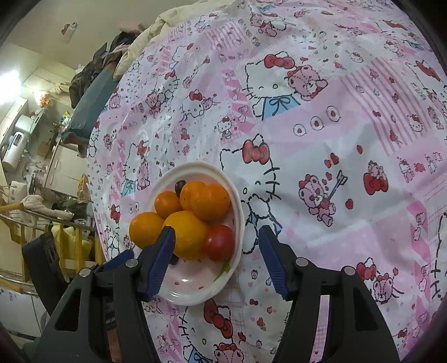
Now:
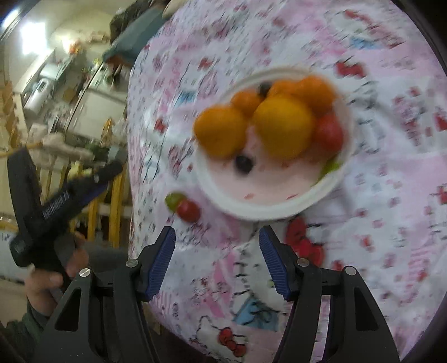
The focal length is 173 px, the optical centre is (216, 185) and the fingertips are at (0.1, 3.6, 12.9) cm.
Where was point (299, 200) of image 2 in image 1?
[207, 290]
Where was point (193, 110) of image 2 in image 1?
[134, 202]
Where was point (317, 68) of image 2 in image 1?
[227, 153]
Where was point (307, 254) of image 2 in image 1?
[220, 325]
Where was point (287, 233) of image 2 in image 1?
[204, 311]
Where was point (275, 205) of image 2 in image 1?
[192, 293]
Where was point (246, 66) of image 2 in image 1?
[168, 156]
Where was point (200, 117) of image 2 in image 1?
[132, 224]
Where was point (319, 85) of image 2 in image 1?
[210, 197]
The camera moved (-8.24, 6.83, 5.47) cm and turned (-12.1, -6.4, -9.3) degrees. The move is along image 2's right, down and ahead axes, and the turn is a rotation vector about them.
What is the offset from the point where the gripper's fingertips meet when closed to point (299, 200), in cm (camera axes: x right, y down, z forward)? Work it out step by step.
Match in image 1: (207, 290)
Lens distortion: too large to triangulate
Depth by eye ≈ 13.4 cm
Right of the camera ≈ 7.1 cm
Down from the camera ≈ 1.2 cm
From the fingertips = (right, down, depth) − fingertips = (7.1, 1.2, 13.4) − (0.1, 3.6, 12.9) = (7.0, -2.4, 0.5) cm
Between the fingers? no
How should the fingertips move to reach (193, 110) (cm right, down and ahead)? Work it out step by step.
Match in image 1: (134, 202)
Lens distortion: too large to triangulate
Depth by eye ≈ 27.0 cm
Right of the camera ≈ -3.9 cm
Down from the camera ≈ -12.8 cm
From the fingertips = (right, down, depth) − fingertips = (-3.9, -12.8, 27.0) − (0.1, 3.6, 12.9) = (-4.0, -16.4, 14.1) cm
Between the fingers? no
